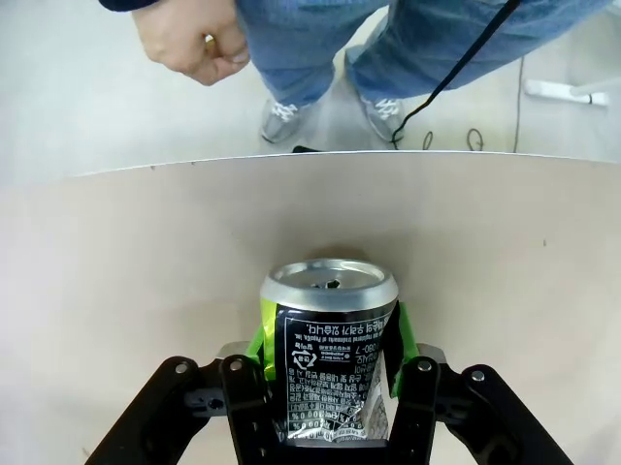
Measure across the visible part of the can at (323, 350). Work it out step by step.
Actual size ≈ 4.0 cm
Edge pixels: (264, 350), (379, 350)
Size in pixels = 379 - 264 = 115 px
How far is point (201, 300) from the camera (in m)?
0.149
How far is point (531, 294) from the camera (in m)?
0.156
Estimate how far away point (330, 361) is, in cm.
11.0
